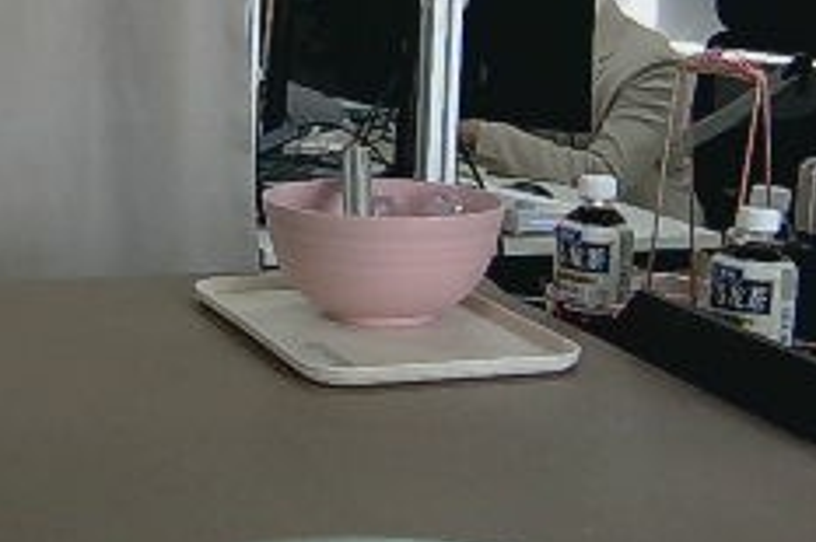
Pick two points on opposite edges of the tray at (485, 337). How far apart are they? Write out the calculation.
True size: about 25.0 cm
Opposite edges: (241, 326), (577, 343)
Size in the image = sqrt((577 - 241)^2 + (343 - 326)^2) = 336 px
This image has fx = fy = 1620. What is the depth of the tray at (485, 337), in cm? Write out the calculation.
Distance = focal length * true size / size in the image = 1620 * 25.0 / 336 = 120.5 cm
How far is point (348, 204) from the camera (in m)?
1.312
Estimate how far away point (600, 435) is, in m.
1.020
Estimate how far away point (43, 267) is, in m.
2.012
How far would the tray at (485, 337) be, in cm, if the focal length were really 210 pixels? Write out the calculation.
Distance = focal length * true size / size in the image = 210 * 25.0 / 336 = 15.6 cm
